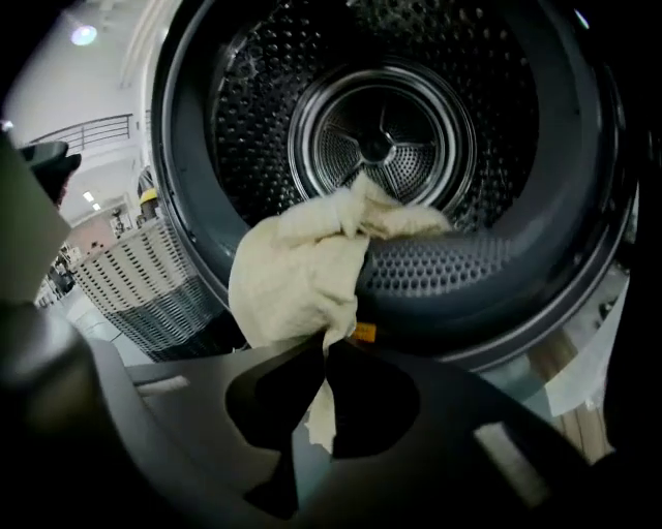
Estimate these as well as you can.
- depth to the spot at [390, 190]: 448 millimeters
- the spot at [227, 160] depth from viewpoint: 274 millimeters
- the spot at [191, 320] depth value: 270 millimeters
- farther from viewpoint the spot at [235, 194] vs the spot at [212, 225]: the spot at [235, 194]
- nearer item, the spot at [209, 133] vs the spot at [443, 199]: the spot at [209, 133]
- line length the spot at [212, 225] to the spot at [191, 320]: 251 millimeters
